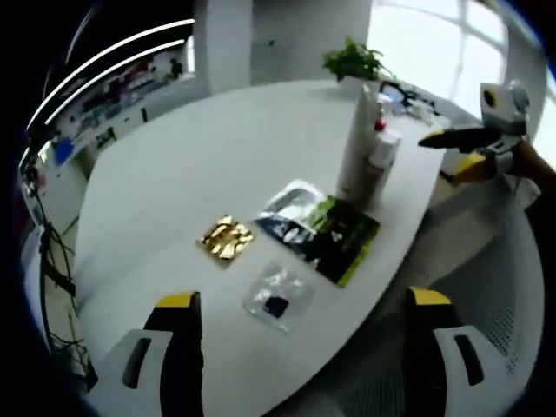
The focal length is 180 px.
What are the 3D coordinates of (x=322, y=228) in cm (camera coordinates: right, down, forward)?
(3.6, 1.9, 25.0)

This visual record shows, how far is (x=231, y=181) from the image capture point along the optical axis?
31.5cm

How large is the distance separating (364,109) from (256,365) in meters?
0.288

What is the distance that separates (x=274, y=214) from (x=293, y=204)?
3.3cm

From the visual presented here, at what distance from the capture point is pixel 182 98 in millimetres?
806

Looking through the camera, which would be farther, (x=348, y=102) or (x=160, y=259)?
(x=348, y=102)

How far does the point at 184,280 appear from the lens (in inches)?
7.52

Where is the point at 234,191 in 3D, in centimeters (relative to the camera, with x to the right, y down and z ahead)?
(-10.3, -3.8, 29.7)

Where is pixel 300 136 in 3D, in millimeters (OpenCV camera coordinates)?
(10, -195, 437)

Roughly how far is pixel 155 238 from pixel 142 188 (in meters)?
0.172

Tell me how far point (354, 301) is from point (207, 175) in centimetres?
32.6

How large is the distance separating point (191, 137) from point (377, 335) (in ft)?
2.003

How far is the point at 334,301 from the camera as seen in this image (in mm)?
187

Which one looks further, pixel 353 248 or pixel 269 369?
pixel 353 248

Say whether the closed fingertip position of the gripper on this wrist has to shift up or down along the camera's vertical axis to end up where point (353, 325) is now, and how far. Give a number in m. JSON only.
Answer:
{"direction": "down", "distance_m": 0.070}

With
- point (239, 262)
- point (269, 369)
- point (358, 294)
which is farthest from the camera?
point (239, 262)

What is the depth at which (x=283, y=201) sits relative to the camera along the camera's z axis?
28.3 cm

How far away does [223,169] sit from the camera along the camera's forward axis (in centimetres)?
33.8

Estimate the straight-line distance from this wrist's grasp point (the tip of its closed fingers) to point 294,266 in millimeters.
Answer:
92

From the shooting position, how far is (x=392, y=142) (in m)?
0.194

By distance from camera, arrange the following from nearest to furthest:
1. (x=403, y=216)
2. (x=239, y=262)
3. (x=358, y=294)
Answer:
(x=358, y=294) → (x=239, y=262) → (x=403, y=216)

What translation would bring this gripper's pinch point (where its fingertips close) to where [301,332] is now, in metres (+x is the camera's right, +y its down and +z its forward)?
(0.008, 0.072, 0.040)

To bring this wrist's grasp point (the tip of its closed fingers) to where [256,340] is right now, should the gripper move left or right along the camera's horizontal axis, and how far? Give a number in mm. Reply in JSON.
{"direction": "left", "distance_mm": 38}

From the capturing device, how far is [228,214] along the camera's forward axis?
0.264 m

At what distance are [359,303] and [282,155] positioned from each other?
30.8 cm

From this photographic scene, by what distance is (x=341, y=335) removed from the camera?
0.527ft

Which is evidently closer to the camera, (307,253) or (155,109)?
(307,253)
